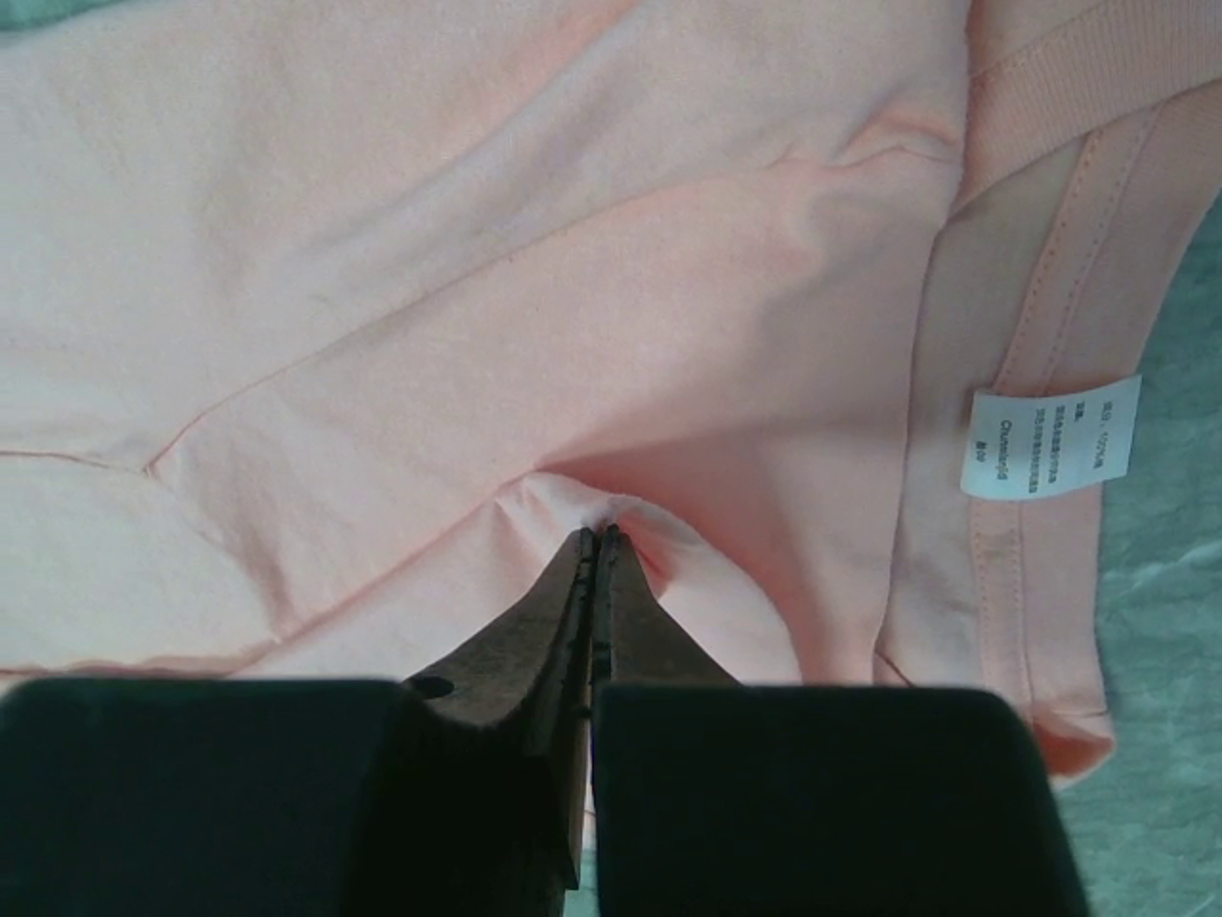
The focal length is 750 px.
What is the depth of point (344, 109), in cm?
16.9
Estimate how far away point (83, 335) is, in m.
0.21
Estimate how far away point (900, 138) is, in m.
0.15
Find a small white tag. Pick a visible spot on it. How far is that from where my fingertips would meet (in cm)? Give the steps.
Where the fingertips would meet: pixel (599, 547), depth ≈ 14.9 cm
Small white tag: pixel (1033, 447), depth ≈ 16.5 cm
Forward = object depth - fingertip depth = 16.5 - 14.9 = 1.6 cm
Right of the fingertips ≈ 9.5 cm
Down from the fingertips ≈ -2.0 cm
Distance = sqrt(forward^2 + right^2 + down^2) = sqrt(1.6^2 + 9.5^2 + (-2.0)^2) = 9.8 cm
